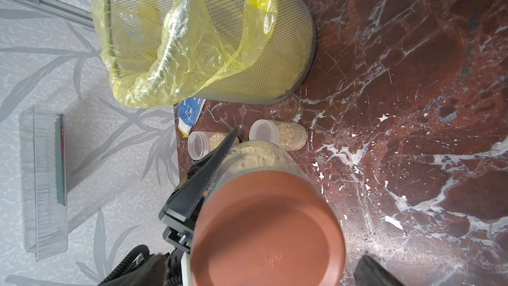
In a depth map from this camera where larger values mean farther, would the unopened jar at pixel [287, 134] have a smaller value than the brown lid?
no

With only the camera's flash lighting them and equally reflective surfaces, which should I tell someone will look brighter, the brown lid or the unopened jar?
the brown lid

